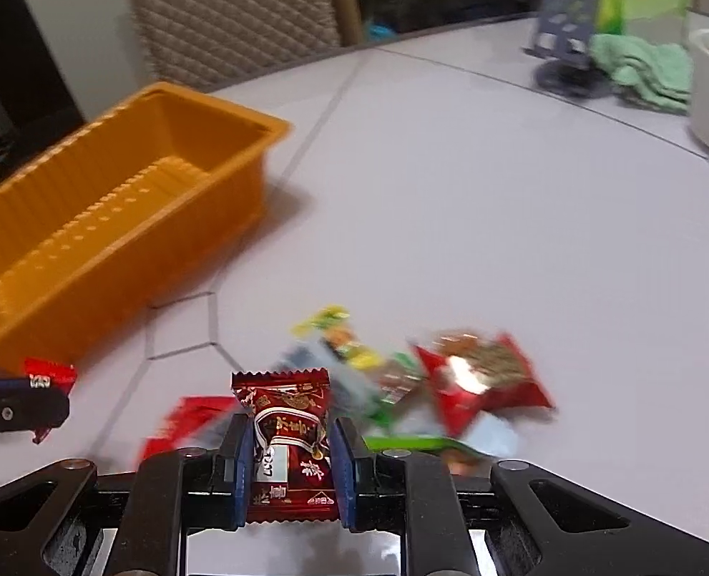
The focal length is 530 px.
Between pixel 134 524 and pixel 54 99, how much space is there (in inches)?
128.70

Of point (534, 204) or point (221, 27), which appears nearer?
point (534, 204)

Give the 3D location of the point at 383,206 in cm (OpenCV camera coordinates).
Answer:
(2.1, -5.8, 38.0)

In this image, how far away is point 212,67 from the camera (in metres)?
1.10

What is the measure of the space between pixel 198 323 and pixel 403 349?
13.4cm

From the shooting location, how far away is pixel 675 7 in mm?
449

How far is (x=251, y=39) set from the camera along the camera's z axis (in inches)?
42.54

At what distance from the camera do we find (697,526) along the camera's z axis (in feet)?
0.63

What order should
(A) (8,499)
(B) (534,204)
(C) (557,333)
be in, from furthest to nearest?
(B) (534,204) → (C) (557,333) → (A) (8,499)

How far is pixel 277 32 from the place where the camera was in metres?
1.08

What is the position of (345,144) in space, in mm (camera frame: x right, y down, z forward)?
(-7, -123, 448)

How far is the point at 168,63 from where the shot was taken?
1072 millimetres

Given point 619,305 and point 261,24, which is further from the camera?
point 261,24

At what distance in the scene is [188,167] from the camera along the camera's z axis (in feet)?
1.52

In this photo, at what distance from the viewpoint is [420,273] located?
32.9 cm

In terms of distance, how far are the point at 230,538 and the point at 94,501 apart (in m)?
0.18

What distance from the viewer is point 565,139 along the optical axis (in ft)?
1.32

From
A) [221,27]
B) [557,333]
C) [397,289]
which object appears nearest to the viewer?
[557,333]

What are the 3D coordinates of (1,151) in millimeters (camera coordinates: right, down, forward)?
(-1980, -800, 2475)

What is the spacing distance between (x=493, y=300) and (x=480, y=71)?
308 millimetres

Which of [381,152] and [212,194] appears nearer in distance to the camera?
[212,194]

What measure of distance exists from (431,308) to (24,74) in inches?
124.25

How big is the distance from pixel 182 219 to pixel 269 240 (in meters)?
0.07
